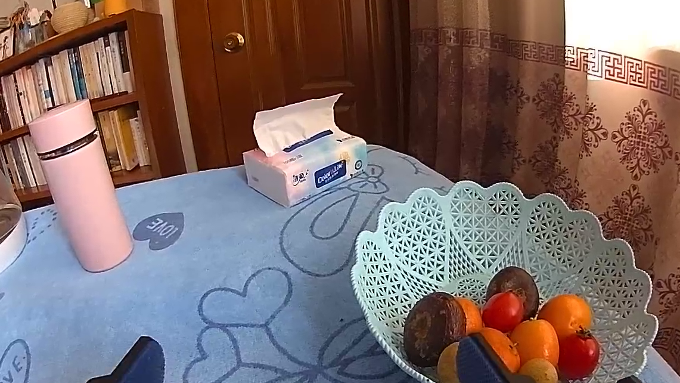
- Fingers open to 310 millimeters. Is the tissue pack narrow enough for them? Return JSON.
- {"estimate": true}
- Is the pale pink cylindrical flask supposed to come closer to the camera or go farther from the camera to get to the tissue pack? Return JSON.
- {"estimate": "farther"}
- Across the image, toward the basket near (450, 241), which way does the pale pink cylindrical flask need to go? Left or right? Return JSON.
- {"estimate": "right"}
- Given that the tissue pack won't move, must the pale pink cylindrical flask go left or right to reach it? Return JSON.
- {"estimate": "right"}
